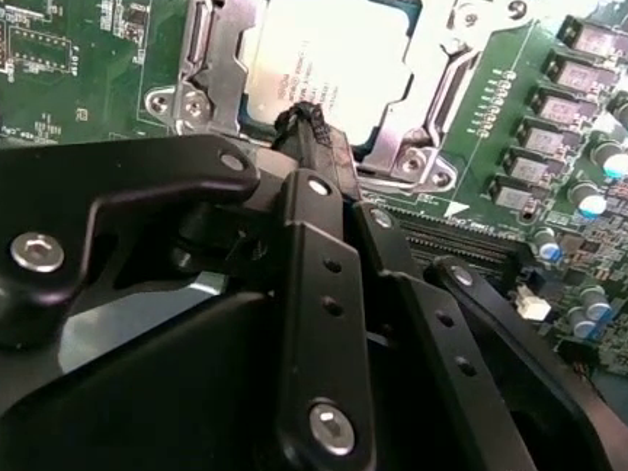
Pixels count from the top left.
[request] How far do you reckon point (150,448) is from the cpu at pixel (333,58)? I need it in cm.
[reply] about 12.7 cm
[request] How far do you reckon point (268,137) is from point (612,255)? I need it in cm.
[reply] about 12.5 cm
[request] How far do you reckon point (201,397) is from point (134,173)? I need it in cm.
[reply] about 4.1 cm
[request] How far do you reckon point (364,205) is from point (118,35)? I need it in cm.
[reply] about 9.9 cm
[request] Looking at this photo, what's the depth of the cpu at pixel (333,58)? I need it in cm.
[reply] about 16.3 cm
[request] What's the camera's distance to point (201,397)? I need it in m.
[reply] about 0.070 m
